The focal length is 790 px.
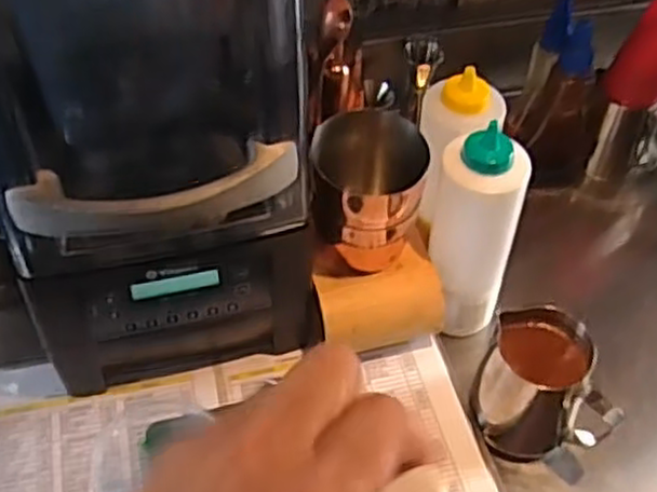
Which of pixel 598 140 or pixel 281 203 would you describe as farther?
pixel 598 140

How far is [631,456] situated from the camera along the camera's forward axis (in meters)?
0.667

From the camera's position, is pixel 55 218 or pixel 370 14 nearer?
pixel 55 218

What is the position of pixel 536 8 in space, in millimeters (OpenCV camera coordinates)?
(246, -282, 923)

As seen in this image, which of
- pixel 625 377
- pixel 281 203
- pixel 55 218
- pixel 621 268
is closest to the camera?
pixel 55 218

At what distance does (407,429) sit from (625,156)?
0.716m

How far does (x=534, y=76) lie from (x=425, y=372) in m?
0.350

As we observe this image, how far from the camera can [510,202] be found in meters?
0.613

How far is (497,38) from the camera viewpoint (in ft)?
3.085

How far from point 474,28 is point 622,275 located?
0.335 meters

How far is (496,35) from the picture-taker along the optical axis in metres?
0.937

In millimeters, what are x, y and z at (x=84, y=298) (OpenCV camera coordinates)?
(-178, 38, 581)

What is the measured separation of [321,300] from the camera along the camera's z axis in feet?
2.139

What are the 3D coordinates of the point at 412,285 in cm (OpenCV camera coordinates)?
(7.1, 3.3, 66.2)

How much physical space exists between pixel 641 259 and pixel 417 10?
37.0 centimetres

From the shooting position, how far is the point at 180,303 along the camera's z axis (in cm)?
61.6

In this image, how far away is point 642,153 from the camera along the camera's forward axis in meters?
0.882

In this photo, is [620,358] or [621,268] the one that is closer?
[620,358]

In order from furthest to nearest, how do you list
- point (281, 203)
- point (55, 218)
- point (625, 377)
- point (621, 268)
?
point (621, 268), point (625, 377), point (281, 203), point (55, 218)

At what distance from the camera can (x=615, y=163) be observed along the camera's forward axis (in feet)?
2.912

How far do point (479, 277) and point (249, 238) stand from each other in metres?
0.216

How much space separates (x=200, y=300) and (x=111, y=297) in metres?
0.067

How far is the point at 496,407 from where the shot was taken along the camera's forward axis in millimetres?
644
